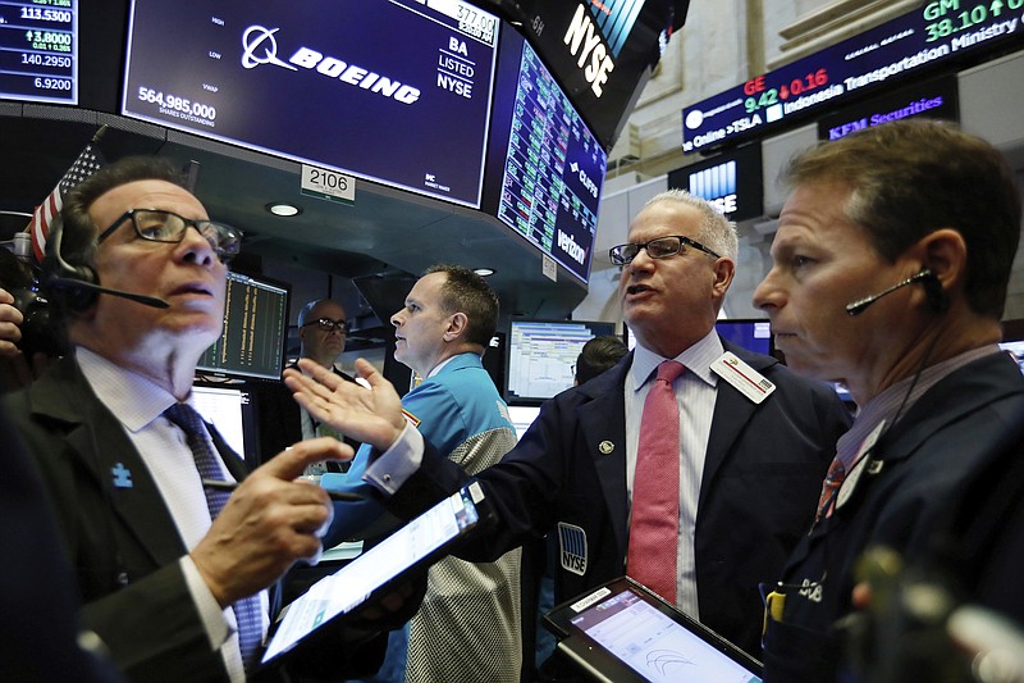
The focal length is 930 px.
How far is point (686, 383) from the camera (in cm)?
120.3
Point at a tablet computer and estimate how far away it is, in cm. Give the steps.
Pixel: (380, 569)
Opposite edges: (260, 661), (483, 497)
Span in the image = sqrt((483 - 260)**2 + (661 - 497)**2) = 277 px
True span ~ 25.7 cm
Depth = focal length * true span / span in the image = 930 * 25.7 / 277 = 86.3 cm
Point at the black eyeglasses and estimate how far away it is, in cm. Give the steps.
Pixel: (177, 230)
Opposite edges: (114, 221), (241, 240)
Span in the image = sqrt((241 - 114)**2 + (240 - 221)**2) = 128 px
True span ~ 12.6 cm
Depth = focal length * true span / span in the image = 930 * 12.6 / 128 = 91.5 cm
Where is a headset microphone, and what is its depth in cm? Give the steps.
Pixel: (106, 290)
Opposite edges: (49, 279), (169, 304)
Span in the image = sqrt((169 - 49)**2 + (304 - 279)**2) = 123 px
True span ~ 11.3 cm
Depth = focal length * true span / span in the image = 930 * 11.3 / 123 = 85.4 cm
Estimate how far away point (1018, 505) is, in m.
0.632
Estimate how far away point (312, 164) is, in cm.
157.2
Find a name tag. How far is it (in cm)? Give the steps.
Pixel: (743, 377)
Opposite edges: (716, 360), (769, 395)
Span in the image = sqrt((769 - 716)**2 + (395 - 360)**2) = 64 px
True span ~ 8.1 cm
Depth = focal length * true span / span in the image = 930 * 8.1 / 64 = 117.7 cm
